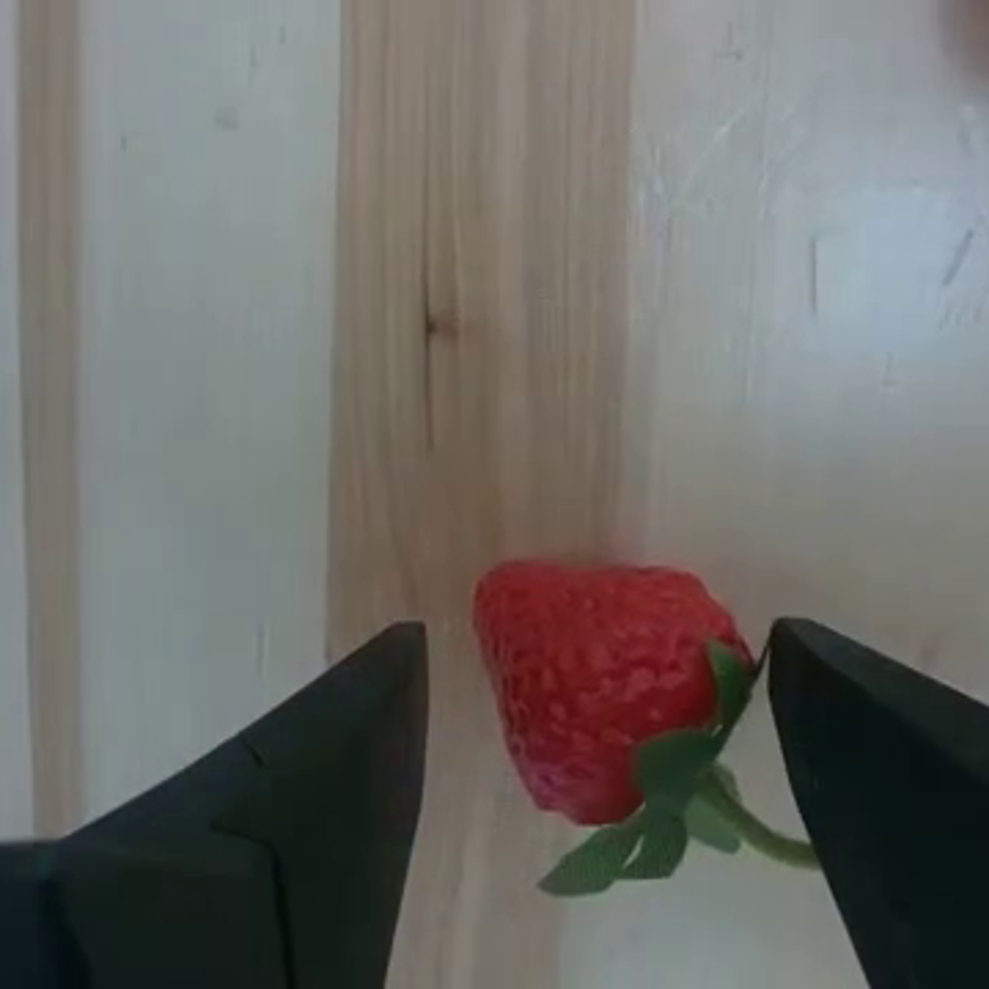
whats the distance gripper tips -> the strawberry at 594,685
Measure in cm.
approx 0.7 cm

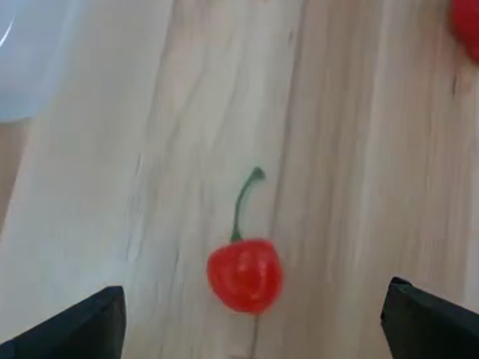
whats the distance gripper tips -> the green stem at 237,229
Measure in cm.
approx 5.6 cm

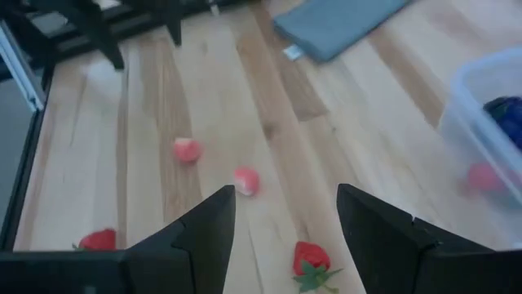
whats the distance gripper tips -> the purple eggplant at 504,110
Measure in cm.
approx 24.5 cm

